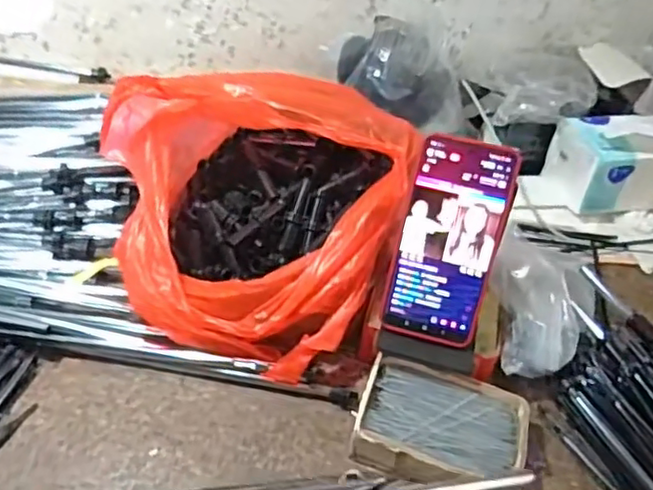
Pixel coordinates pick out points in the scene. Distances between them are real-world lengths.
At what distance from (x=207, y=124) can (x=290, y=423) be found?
0.296 meters

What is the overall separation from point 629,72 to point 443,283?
0.474m

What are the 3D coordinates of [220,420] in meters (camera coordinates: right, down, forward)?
(-0.088, 0.145, 0.517)

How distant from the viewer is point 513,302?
0.548 meters

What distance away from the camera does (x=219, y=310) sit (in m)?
0.519

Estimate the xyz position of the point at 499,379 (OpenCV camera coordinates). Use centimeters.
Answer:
(15.8, 12.3, 56.9)

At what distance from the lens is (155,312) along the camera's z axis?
524 millimetres

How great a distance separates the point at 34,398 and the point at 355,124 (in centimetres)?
36.4

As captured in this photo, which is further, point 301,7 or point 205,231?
point 301,7

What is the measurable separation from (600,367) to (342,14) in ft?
1.638

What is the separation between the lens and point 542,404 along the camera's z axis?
21.78 inches

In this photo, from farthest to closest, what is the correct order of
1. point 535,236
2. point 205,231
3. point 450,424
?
1. point 535,236
2. point 205,231
3. point 450,424

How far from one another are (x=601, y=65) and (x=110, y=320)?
2.190ft

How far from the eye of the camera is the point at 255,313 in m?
0.515

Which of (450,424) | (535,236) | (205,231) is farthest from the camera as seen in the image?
(535,236)

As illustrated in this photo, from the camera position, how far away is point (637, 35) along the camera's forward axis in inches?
32.94

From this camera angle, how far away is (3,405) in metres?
0.502

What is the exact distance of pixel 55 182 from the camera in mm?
631

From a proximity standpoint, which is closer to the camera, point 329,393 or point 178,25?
point 329,393

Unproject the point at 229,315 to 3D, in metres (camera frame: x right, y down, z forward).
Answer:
(-0.080, 0.059, 0.518)

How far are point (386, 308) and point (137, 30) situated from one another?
484mm

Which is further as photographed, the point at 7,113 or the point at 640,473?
the point at 7,113

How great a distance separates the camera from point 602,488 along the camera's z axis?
0.503 metres
